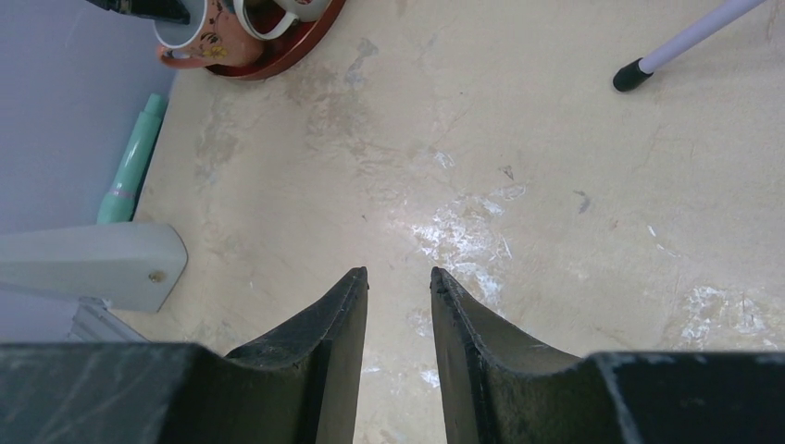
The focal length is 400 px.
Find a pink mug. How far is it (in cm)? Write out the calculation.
Location: (214, 42)
Edge pixels: (155, 34), (248, 34)
Span in the image = 248 - 155 = 93 px
Real span ≈ 10.0 cm
Distance = focal length · real span / span in the image = 400 · 10.0 / 93 = 43.0 cm
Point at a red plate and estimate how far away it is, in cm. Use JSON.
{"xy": [292, 45], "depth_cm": 50.4}
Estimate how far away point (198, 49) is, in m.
0.446
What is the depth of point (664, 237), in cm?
31.1
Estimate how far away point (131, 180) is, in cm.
63.9
